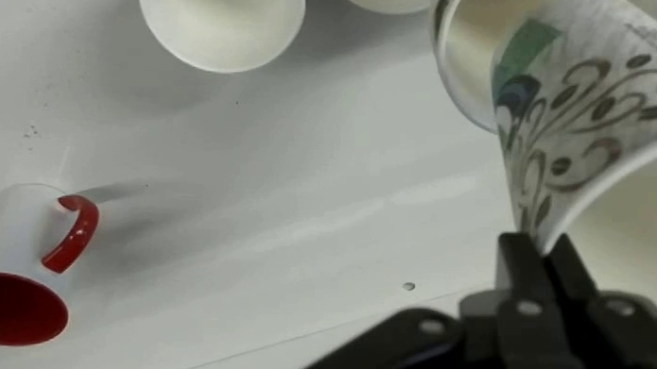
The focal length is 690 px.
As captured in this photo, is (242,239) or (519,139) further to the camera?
(242,239)

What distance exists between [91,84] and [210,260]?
0.207 metres

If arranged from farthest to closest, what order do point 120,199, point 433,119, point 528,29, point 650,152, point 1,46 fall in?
1. point 120,199
2. point 433,119
3. point 1,46
4. point 528,29
5. point 650,152

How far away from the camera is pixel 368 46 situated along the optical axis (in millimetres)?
528

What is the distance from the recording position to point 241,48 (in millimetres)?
422

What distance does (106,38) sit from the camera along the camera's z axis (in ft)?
1.705

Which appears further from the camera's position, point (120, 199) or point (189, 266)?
point (189, 266)

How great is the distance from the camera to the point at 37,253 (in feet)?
1.793

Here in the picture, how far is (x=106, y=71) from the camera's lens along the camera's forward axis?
53.8cm

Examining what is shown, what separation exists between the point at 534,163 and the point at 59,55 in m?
0.439

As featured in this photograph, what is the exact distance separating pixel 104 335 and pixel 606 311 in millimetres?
697

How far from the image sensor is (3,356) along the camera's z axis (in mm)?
758

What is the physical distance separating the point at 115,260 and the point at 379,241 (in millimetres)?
247

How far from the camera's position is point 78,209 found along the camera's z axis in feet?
1.922

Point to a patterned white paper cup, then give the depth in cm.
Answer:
(599, 100), 16.6 cm

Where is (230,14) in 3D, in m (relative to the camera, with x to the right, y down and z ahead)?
(-0.060, -0.107, 0.452)

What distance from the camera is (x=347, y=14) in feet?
1.674

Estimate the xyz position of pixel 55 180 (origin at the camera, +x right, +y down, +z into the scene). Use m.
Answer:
(-0.224, -0.002, 0.604)
